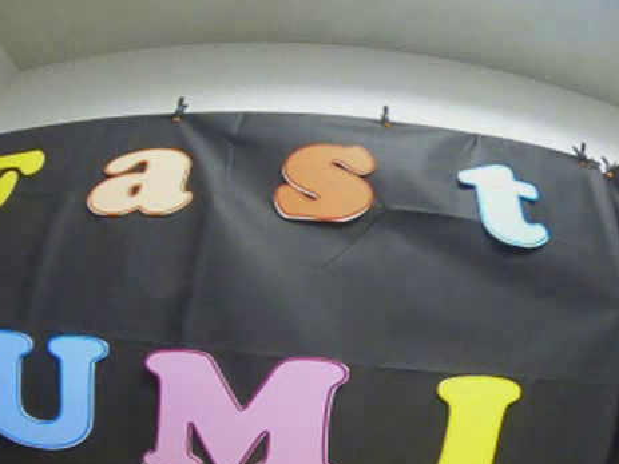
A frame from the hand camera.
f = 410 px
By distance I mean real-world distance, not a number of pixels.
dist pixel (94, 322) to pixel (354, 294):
49.9 cm.
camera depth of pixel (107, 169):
84.1 cm.
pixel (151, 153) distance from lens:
84.8 cm.
